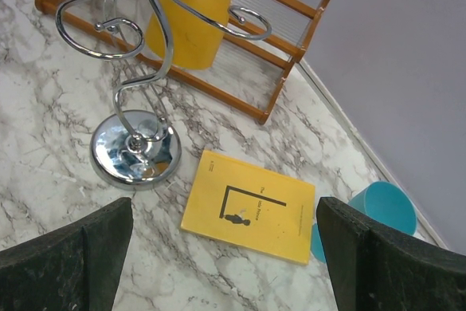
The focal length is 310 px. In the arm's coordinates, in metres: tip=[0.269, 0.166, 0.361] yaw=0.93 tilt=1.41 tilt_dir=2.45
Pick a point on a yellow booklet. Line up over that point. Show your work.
Yellow booklet: at (242, 204)
Where the gripper would land: (161, 297)
Gap right in the image ≈ 0.117 m
Gap up in the image ≈ 0.144 m
Image right, in the arm's axes = (cos(yaw), sin(yaw)) = (cos(0.93), sin(0.93)) = (0.598, 0.802)
Image up, in the arm's axes = (-sin(yaw), cos(yaw)) = (-0.802, 0.598)
Move = gap right * image right + gap up * image up = 0.117 * (0.598, 0.802) + 0.144 * (-0.802, 0.598) = (-0.046, 0.180) m
Target = tip + move = (0.269, 0.166) + (-0.046, 0.180) = (0.223, 0.346) m
Length of the move = sqrt((-0.046)^2 + 0.180^2) = 0.186 m
Lined up to begin with (within 0.02 m)? 0.186 >= 0.02, so no
